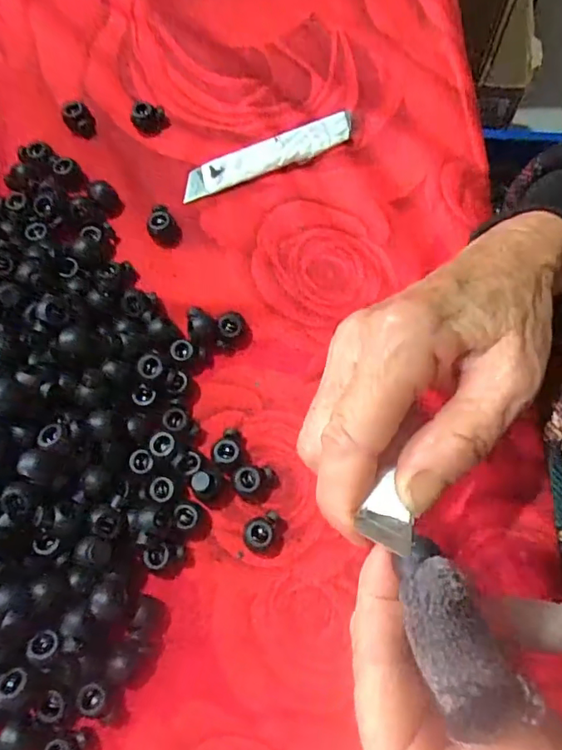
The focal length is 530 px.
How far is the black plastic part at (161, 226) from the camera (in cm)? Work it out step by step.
Endpoints: (164, 206), (164, 247)
Real span: about 2.2 cm
Span in the image = 247 - 206 = 41 px
Depth = focal length * real span / span in the image = 530 * 2.2 / 41 = 28.4 cm
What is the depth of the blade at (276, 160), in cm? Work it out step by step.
Endpoints: (185, 189), (352, 125)
Real span: about 10.1 cm
Span in the image = sqrt((352 - 185)^2 + (189 - 125)^2) = 179 px
Depth = focal length * real span / span in the image = 530 * 10.1 / 179 = 29.9 cm
